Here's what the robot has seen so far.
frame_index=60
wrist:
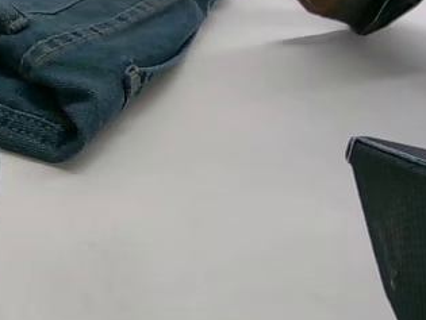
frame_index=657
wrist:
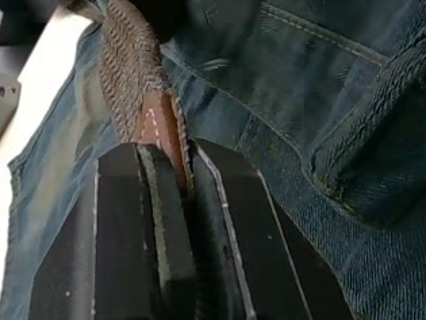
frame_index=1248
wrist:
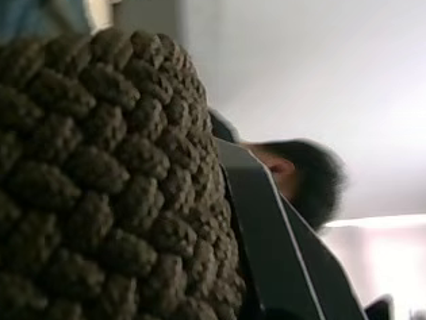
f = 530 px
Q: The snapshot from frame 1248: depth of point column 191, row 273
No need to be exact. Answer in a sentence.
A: The camera is 6 centimetres from point column 191, row 273.
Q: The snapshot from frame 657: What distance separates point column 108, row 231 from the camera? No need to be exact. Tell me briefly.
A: About 7 centimetres.
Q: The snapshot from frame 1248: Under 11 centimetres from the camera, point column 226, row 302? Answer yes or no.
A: Yes
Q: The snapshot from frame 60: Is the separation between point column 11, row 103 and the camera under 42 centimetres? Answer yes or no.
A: Yes
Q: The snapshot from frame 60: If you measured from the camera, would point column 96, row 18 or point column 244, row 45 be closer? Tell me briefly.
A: Point column 96, row 18, I think.
